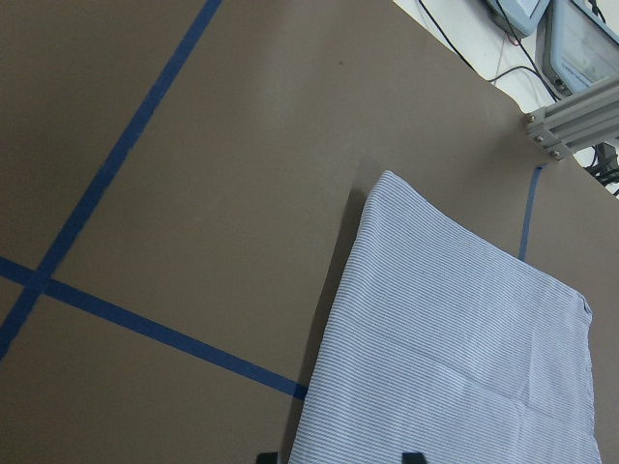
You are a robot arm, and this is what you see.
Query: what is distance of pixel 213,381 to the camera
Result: 29.7 centimetres
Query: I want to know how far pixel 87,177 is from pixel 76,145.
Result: 2.2 centimetres
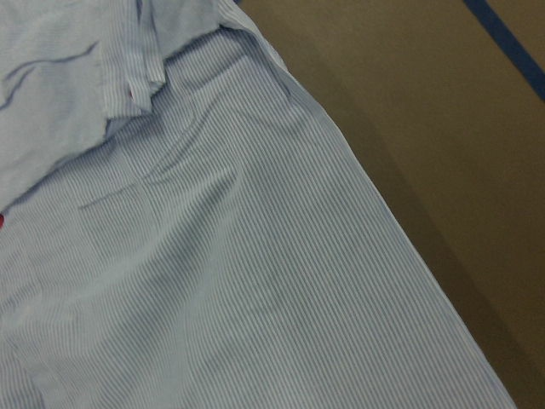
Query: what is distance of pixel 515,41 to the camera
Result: 22.4 centimetres
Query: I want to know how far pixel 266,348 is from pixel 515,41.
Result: 23.1 centimetres
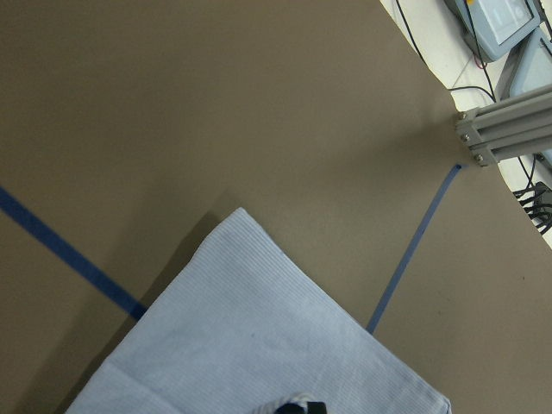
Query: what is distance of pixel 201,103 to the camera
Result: 31.8 centimetres
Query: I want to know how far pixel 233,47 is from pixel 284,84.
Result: 5.4 centimetres
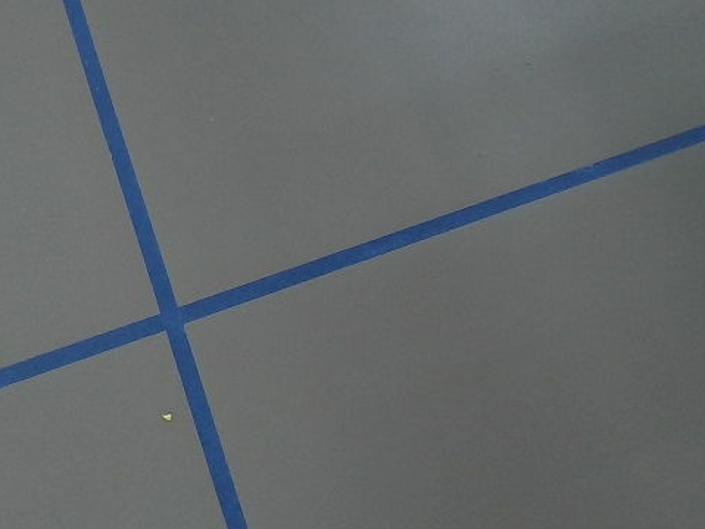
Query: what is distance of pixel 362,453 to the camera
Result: 37.6 centimetres
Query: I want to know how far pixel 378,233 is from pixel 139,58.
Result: 17.9 centimetres
